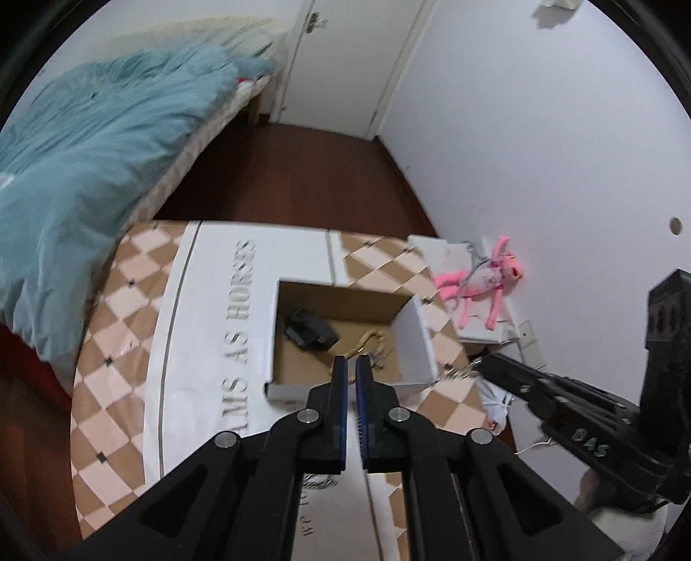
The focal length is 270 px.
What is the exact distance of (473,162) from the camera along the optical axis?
997 millimetres

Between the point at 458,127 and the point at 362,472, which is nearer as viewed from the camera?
the point at 362,472

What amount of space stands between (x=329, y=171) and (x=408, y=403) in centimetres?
150.1

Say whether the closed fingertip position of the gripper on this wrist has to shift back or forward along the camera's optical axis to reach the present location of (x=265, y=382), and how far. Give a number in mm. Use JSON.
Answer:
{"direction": "forward", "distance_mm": 84}

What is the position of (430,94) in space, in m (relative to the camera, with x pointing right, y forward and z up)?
(0.525, 1.270, 1.263)

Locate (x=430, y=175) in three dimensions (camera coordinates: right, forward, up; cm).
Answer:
(46.9, 133.8, 66.5)

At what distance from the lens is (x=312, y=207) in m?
1.242

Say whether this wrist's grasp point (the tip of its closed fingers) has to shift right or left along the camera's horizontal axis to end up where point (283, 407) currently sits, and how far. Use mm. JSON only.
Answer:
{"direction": "left", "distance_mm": 71}

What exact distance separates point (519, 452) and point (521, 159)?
1.061m

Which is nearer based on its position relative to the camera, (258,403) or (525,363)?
(258,403)

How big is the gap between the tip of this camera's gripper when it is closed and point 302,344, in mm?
193

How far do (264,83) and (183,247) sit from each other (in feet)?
5.096

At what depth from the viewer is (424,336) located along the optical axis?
300 mm

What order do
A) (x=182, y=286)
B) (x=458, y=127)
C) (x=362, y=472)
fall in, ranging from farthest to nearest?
(x=458, y=127), (x=182, y=286), (x=362, y=472)

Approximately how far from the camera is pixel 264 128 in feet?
5.590

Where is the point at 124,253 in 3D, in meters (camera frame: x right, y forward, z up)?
(-0.348, 0.301, 0.062)

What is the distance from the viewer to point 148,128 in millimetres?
347

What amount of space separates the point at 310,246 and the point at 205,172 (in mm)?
1177

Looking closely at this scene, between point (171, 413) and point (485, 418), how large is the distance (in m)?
0.413

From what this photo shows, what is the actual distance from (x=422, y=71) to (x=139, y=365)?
6.975 feet

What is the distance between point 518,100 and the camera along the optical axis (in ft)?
2.234

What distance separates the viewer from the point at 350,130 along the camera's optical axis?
2.001 m

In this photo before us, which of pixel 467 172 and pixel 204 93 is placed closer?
pixel 204 93

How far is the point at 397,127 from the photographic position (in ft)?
5.628

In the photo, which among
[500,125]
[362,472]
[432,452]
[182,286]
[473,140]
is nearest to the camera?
[432,452]

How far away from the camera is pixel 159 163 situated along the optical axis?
37.9cm

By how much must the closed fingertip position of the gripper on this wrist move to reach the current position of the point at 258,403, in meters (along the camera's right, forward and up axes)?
(-0.098, 0.131, -0.086)
